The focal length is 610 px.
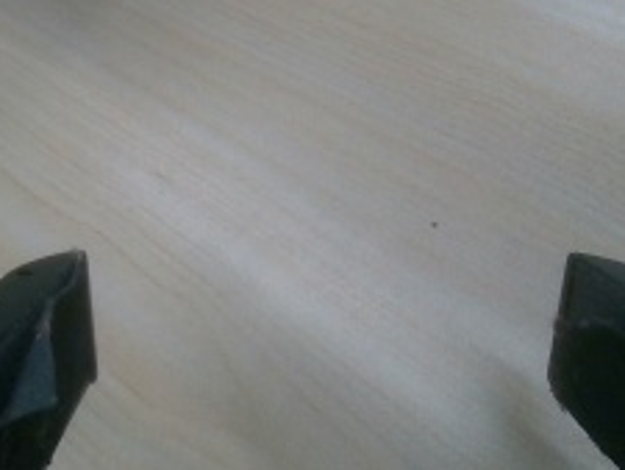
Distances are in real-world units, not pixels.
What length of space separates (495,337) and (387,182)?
45 mm

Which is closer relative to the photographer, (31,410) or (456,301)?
(31,410)

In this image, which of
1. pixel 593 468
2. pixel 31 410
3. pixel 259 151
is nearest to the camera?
pixel 31 410

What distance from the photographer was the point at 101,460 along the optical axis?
124mm

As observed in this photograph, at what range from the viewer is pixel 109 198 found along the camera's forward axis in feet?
0.51

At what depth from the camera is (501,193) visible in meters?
0.15

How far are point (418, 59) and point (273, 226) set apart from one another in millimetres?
63

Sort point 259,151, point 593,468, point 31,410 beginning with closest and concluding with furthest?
point 31,410
point 593,468
point 259,151

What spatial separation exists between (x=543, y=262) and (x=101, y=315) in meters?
0.10

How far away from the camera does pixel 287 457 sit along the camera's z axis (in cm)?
12.2

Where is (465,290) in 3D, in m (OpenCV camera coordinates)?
(0.033, 0.012, 0.136)

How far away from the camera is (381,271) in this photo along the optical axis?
0.14 metres

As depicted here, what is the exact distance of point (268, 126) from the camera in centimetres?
16.1

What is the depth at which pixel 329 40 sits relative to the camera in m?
0.17

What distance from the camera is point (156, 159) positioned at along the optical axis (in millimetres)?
158

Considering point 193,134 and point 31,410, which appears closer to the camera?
point 31,410

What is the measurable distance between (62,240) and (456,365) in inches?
3.91

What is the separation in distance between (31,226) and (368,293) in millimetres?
88

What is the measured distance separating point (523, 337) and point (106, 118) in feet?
0.40

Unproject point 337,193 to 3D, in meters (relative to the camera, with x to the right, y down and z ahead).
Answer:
(0.006, -0.010, 0.150)

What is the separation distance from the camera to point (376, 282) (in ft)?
0.45

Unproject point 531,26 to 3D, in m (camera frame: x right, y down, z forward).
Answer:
(0.059, -0.057, 0.170)

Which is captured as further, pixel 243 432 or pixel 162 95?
pixel 162 95
